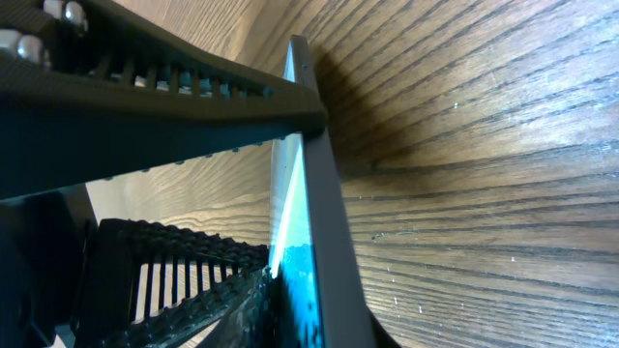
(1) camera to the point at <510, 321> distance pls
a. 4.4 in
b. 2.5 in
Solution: a.
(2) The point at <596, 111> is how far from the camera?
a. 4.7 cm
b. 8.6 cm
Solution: b.
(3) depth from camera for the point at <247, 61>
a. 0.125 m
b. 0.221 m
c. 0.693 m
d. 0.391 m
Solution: b.
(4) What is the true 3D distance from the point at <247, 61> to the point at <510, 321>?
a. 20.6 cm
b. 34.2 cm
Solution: a.
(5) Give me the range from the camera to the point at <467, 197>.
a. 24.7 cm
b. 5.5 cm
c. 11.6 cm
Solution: c.
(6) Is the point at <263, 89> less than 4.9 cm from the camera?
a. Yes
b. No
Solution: b.
